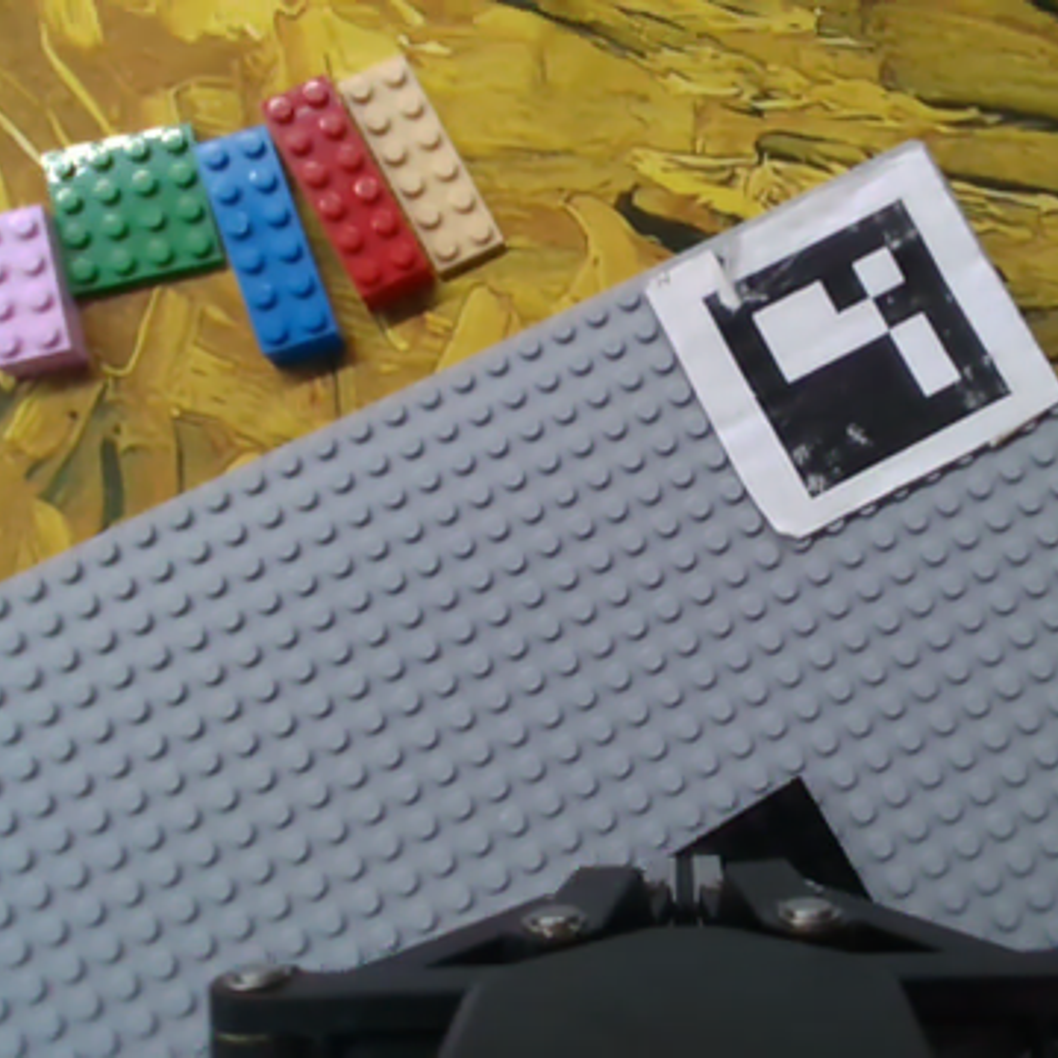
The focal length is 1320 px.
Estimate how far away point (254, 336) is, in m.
0.280
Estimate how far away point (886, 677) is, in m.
0.276
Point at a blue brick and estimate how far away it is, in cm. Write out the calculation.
Pixel: (242, 174)
Edges: (227, 135), (307, 360)
Apparent size = sqrt((307 - 227)**2 + (360 - 135)**2) = 239 px
Actual size ~ 5.0 cm
Distance = focal length * actual size / apparent size = 1320 * 5.0 / 239 = 27.6 cm
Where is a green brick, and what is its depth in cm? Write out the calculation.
Pixel: (139, 236)
Edges: (56, 228), (204, 193)
Apparent size = sqrt((204 - 56)**2 + (228 - 193)**2) = 152 px
Actual size ~ 3.1 cm
Distance = focal length * actual size / apparent size = 1320 * 3.1 / 152 = 26.9 cm
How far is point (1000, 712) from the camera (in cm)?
27.6
